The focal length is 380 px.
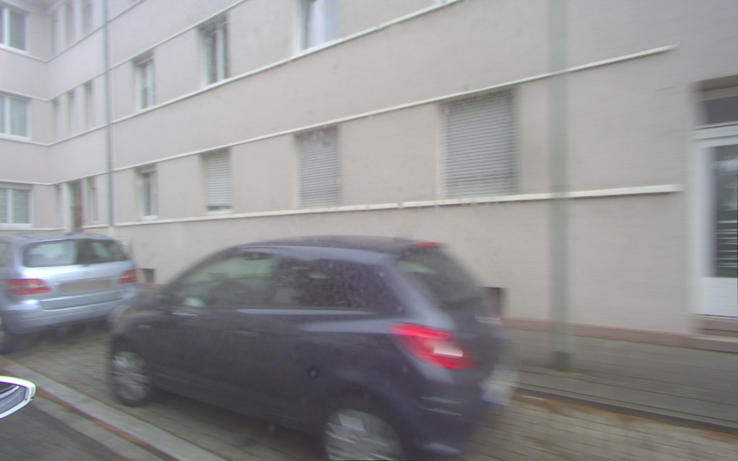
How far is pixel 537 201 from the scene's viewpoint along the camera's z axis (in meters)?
5.22

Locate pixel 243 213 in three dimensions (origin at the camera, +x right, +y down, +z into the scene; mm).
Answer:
(-2842, -521, 8480)

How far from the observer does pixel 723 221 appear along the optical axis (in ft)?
14.8

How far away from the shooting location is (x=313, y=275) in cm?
260

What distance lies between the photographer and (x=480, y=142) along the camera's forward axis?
5.81m

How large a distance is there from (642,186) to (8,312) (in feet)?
26.8

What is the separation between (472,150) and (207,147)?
6.45 meters

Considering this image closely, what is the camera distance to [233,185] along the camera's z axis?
8.63 meters

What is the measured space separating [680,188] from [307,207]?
588 cm

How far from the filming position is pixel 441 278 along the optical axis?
3268 mm

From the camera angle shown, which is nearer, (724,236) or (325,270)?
(325,270)

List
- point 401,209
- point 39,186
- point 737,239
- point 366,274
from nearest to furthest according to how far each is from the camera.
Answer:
1. point 366,274
2. point 737,239
3. point 401,209
4. point 39,186

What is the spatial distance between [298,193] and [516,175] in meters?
4.28

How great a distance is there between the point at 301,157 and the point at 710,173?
6394mm

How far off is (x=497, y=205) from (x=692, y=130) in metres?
2.30

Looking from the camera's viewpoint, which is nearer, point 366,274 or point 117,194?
point 366,274

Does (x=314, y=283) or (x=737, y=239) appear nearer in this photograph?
(x=314, y=283)

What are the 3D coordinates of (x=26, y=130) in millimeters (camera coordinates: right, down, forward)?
(-12511, -3746, 13774)

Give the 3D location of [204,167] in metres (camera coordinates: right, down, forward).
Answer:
(-4.12, -1.69, 9.44)

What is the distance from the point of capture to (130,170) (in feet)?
36.4

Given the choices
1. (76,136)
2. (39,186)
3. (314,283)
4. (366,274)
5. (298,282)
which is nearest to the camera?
(366,274)

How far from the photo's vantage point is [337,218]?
7.09m

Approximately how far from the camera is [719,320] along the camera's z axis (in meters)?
4.50
